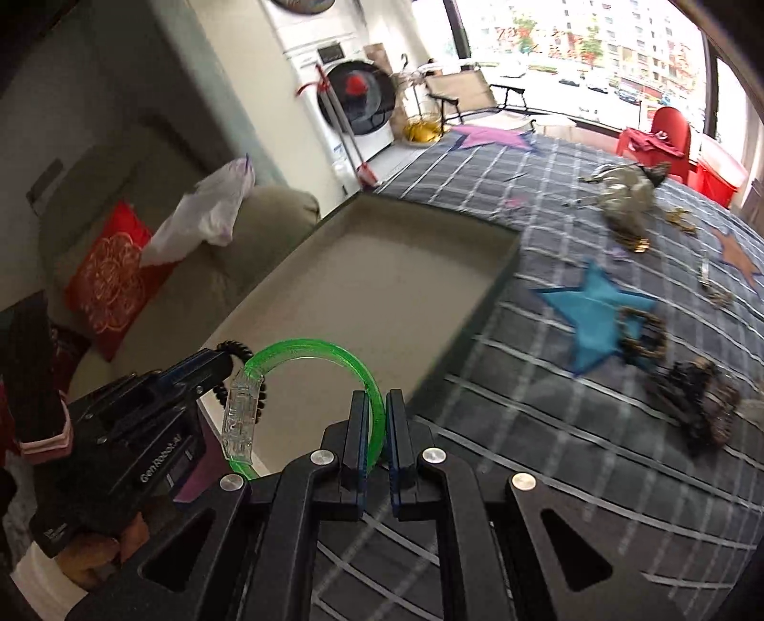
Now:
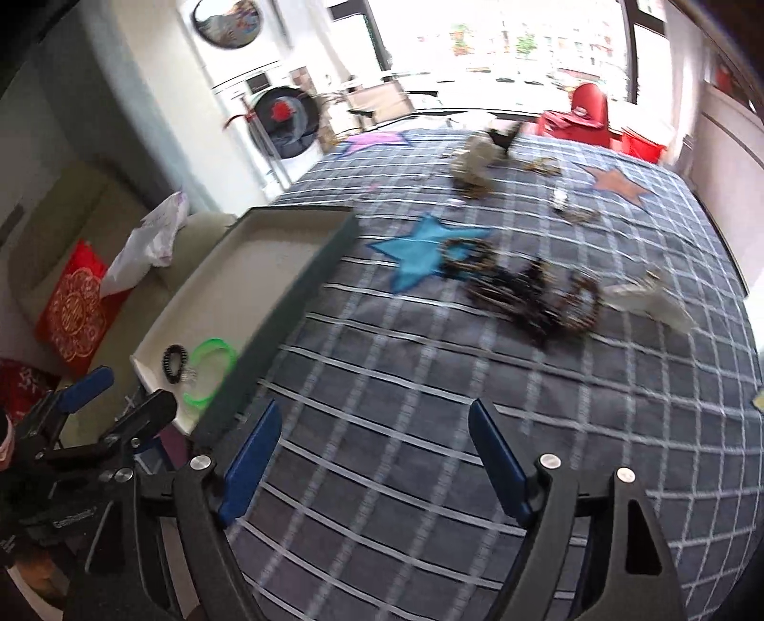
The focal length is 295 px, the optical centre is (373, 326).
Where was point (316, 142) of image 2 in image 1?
[388, 122]
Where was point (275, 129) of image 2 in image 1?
[346, 103]
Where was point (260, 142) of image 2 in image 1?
[333, 115]
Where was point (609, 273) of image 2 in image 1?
[740, 374]
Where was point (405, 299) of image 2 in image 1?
[587, 385]
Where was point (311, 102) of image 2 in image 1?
[387, 80]
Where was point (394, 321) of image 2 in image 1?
[578, 415]
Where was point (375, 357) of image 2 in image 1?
[556, 461]
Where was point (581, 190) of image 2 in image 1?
[715, 261]
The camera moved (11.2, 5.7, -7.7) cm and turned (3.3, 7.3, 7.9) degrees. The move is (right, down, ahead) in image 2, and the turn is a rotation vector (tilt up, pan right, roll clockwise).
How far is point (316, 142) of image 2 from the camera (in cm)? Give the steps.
Same point in image 1: (388, 122)
Lens distortion: too large to triangulate
Depth: about 181.9 cm
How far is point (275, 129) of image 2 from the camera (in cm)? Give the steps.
Same point in image 1: (346, 103)
Lens distortion: too large to triangulate
Depth: about 142.5 cm
